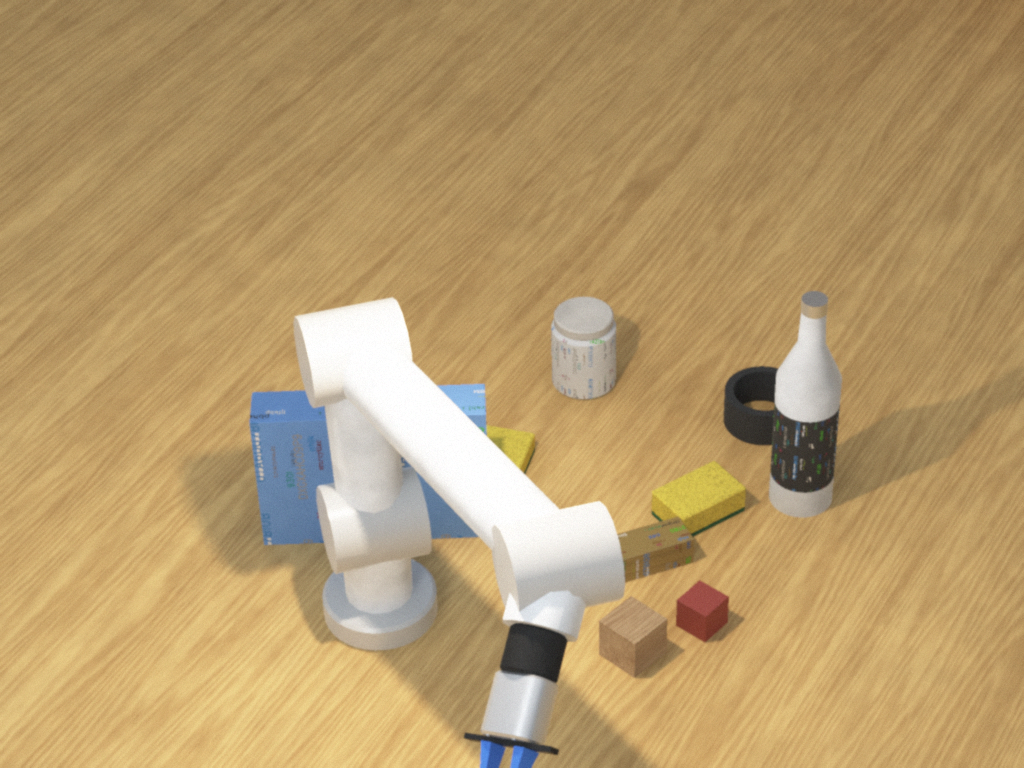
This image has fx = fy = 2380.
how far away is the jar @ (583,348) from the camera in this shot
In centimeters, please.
298 cm
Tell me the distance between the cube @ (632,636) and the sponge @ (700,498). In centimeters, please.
26 cm
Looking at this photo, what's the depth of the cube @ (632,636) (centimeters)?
263 cm
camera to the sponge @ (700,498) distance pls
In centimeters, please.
283 cm
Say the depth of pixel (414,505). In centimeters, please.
262 cm
